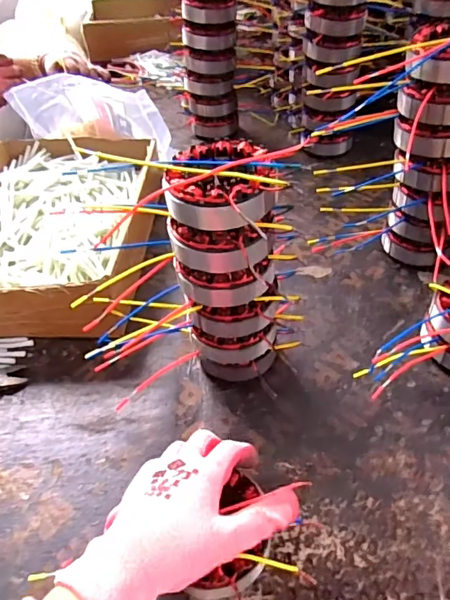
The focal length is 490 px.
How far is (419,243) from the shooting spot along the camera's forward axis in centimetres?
57.7

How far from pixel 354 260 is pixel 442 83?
24.0cm

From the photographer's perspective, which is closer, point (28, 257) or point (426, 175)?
point (426, 175)

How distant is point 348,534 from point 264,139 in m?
0.68

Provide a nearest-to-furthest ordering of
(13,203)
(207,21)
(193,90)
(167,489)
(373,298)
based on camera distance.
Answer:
(167,489) < (373,298) < (13,203) < (207,21) < (193,90)

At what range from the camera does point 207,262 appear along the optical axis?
39.2 centimetres

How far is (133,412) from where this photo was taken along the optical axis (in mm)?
492

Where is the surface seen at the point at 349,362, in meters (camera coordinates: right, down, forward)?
(0.131, 0.065, 0.519)

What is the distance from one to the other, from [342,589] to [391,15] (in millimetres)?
803

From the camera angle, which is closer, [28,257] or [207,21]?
[28,257]

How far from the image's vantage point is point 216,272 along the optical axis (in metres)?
0.40

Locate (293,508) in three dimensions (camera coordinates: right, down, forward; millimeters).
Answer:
(48, 145, 354)

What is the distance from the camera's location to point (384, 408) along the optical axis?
476 mm

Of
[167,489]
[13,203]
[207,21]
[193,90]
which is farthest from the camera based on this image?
[193,90]

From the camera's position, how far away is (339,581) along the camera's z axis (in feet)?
1.26

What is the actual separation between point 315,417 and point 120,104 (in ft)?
1.65

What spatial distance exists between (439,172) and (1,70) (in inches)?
28.71

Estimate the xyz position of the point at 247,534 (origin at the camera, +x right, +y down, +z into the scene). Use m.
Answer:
(0.015, 0.154, 0.337)

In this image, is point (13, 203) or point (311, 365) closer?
point (311, 365)

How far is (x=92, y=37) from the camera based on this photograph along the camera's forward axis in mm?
1099

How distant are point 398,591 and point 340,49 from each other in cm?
65.8

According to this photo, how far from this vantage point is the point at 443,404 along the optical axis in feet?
1.56

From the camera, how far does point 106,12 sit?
1221 millimetres
